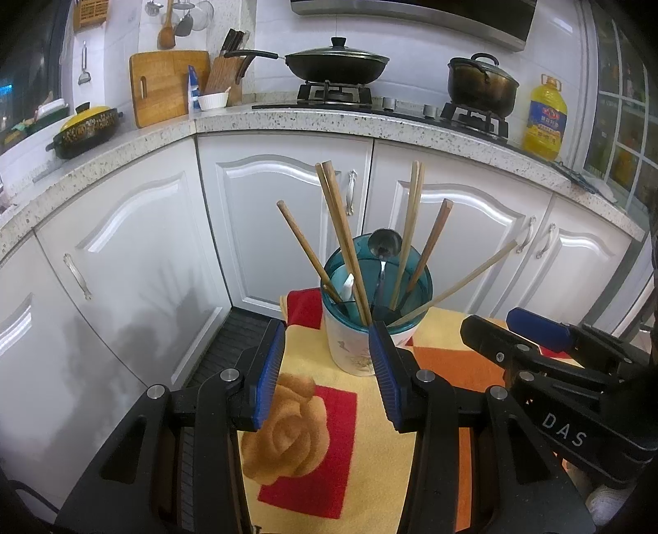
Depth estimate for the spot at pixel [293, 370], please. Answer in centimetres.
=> 30.8 centimetres
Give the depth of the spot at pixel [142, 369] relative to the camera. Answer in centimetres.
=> 49.4 centimetres
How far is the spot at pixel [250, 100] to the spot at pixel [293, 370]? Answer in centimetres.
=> 108.6 centimetres
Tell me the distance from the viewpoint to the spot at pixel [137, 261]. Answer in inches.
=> 17.9 inches
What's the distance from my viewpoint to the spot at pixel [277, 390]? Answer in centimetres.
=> 28.4 centimetres
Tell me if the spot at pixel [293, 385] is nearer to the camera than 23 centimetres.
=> nope
